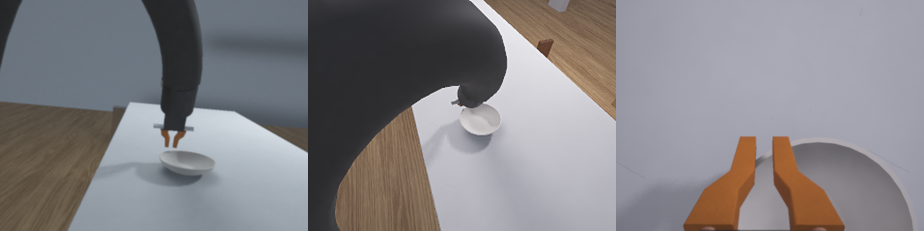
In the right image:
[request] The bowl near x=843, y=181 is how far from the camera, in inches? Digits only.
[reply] 6.1
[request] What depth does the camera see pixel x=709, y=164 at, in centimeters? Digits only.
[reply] 15.9
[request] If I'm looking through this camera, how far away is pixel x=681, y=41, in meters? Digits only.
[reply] 0.162
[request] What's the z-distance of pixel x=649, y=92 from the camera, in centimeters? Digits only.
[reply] 16.0
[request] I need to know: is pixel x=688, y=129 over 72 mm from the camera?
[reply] Yes.
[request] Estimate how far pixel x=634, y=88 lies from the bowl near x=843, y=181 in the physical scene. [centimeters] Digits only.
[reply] 16.2
